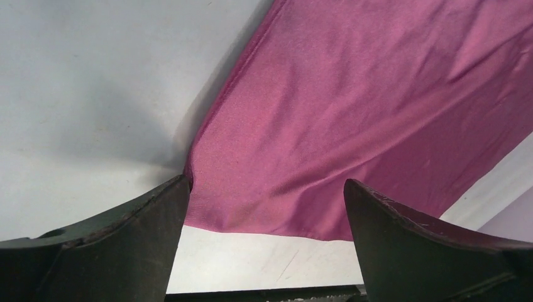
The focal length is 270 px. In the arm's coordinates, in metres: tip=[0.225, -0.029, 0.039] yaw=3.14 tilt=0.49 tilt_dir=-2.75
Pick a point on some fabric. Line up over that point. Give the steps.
Fabric: at (376, 94)
Where the gripper would land: (244, 153)
Offset right in the picture ≈ 0.103 m
Offset up in the picture ≈ 0.017 m
Picture right, in the arm's axes = (cos(yaw), sin(yaw)) = (cos(3.14), sin(3.14)) = (-1.000, 0.002)
Picture up, in the arm's axes = (-sin(yaw), cos(yaw)) = (-0.002, -1.000)
Move = offset right × picture right + offset up × picture up = 0.103 × (-1.000, 0.002) + 0.017 × (-0.002, -1.000) = (-0.103, -0.017) m
Target = tip + move = (0.225, -0.029) + (-0.103, -0.017) = (0.122, -0.046) m
Length of the move = √((-0.103)² + (-0.017)²) = 0.104 m
Lined up already (within 0.02 m)? 0.104 ≥ 0.02, so no
